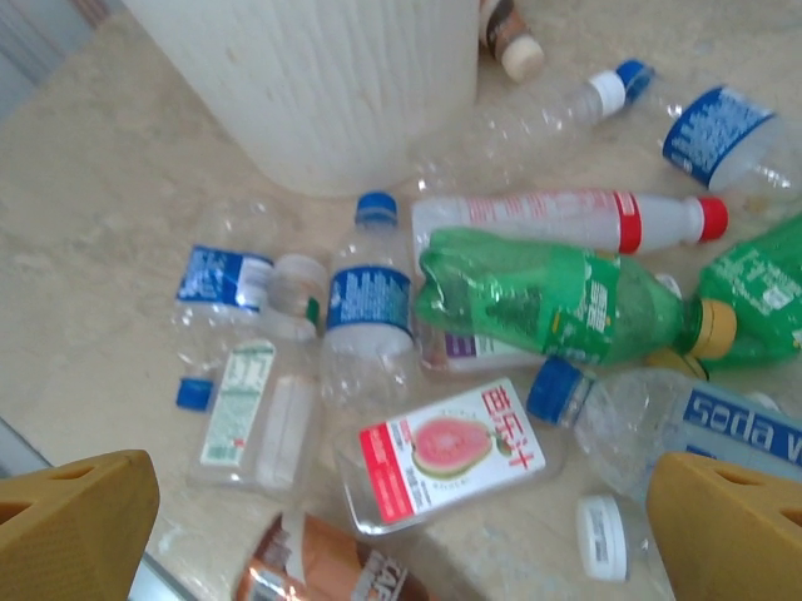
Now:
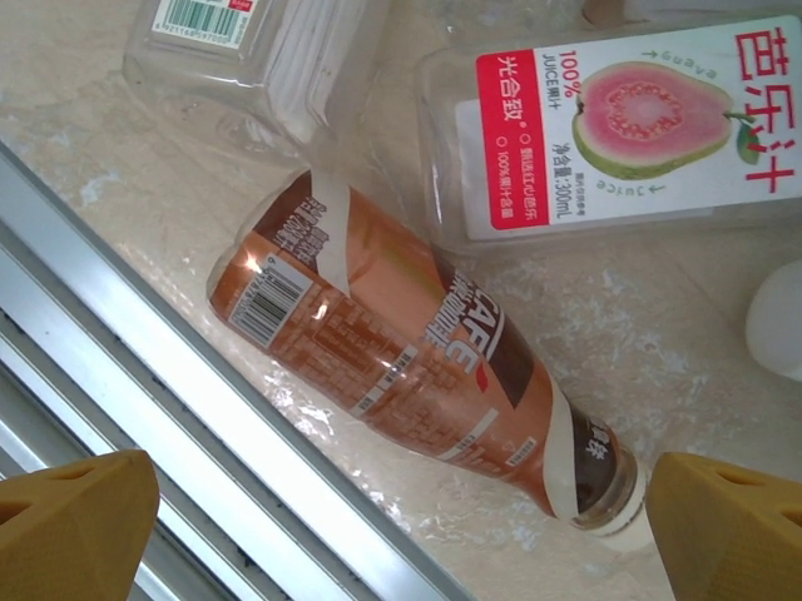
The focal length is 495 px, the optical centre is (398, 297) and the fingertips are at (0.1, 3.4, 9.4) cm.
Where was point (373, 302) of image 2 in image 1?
[319, 584]
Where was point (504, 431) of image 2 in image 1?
out of view
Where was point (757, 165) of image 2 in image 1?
[512, 456]
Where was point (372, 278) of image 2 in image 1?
[318, 569]
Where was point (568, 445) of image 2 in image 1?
out of view
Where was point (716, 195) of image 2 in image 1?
[498, 477]
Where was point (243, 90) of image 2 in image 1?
[243, 483]
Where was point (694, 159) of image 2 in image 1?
[479, 461]
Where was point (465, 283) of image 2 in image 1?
[376, 559]
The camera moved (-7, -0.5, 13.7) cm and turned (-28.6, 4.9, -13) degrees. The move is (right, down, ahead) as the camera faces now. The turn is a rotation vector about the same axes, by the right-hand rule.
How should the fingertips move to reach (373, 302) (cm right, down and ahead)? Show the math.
In image 1: (319, 584)
Lens distortion: small
Corrected for the turn = (319, 584) rotated by (28.6, -4.9, 13) degrees = (258, 288)
Shift in x = 258 − 373 = -115 px
Pixels from centre = 258 − 398 = -140 px
Depth = (focal length × move right − pixels from centre × move ahead) / shift = (495 × (-7) − (-140) × 13.7) / (-115) = (-3465 − (-1918)) / (-115) = -1547 / (-115) = 13.5 cm
Right of the camera = (x − centre x) × depth / focal length = (373 − 398) × 13.5 / 495 = -0.7 cm
Down from the camera = (y − centre y) × depth / focal length = (302 − 297) × 13.5 / 495 = 0.1 cm
From the fingertips = (right, down, depth) − fingertips = (-0.7, 0.1, 13.5) − (0.1, 3.4, 9.4) = (-0.8, -3.3, 4.1) cm
Would the fingertips close on that exact spot? no
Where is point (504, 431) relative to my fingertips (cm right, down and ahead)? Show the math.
In image 1: out of view, so can't triangulate
Estimated depth ≈ 14.5 cm
Right of the camera = (x − centre x) × depth / focal length = (504 − 398) × 14.5 / 495 = 3.1 cm
Down from the camera = (y − centre y) × depth / focal length = (431 − 297) × 14.5 / 495 = 3.9 cm
From the fingertips = (right, down, depth) − fingertips = (3.1, 3.9, 14.5) − (0.1, 3.4, 9.4) = (3.0, 0.5, 5.1) cm
Would the fingertips close on that exact spot? no
